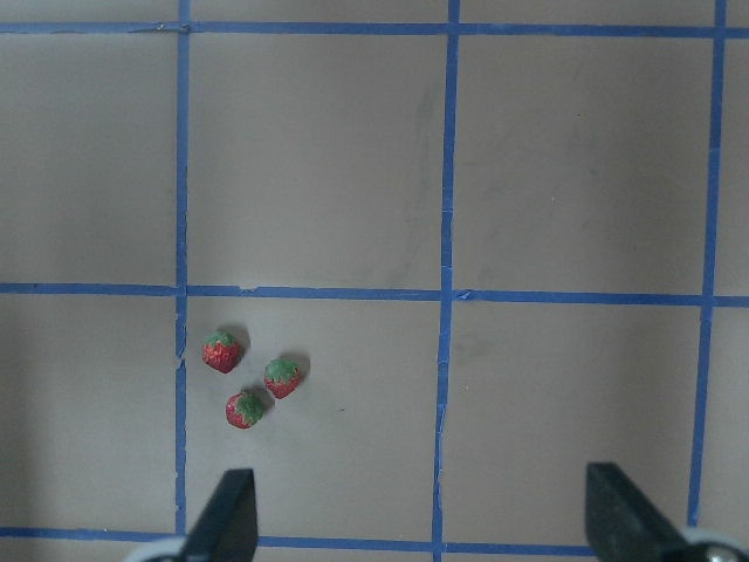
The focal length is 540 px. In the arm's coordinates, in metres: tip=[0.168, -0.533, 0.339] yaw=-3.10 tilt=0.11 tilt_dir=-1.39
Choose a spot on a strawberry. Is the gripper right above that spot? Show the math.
Strawberry: pixel (222, 350)
Spot straight below the gripper: (399, 346)
Gap right in the picture ≈ -0.156 m
Gap up in the picture ≈ 0.002 m
Picture right, in the arm's axes = (cos(yaw), sin(yaw)) = (cos(-3.10), sin(-3.10)) = (-0.999, -0.042)
Picture up, in the arm's axes = (-sin(yaw), cos(yaw)) = (0.042, -0.999)
Move = gap right × picture right + gap up × picture up = -0.156 × (-0.999, -0.042) + 0.002 × (0.042, -0.999) = (0.156, 0.005) m
Target = tip + move = (0.168, -0.533) + (0.156, 0.005) = (0.324, -0.528) m
Length of the move = √(0.156² + 0.005²) = 0.156 m
Lined up (within 0.02 m)? 0.156 ≥ 0.02, so no
